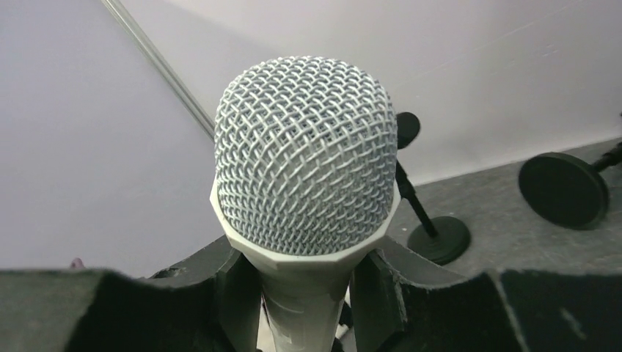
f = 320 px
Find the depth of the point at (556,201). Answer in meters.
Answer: roughly 0.445 meters
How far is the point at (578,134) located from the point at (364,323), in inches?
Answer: roughly 27.6 inches
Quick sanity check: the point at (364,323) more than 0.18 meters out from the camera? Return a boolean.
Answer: false
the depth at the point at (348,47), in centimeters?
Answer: roughly 67.9 centimeters
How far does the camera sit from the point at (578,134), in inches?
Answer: roughly 22.9 inches
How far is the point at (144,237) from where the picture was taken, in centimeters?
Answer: roughly 79.3 centimeters
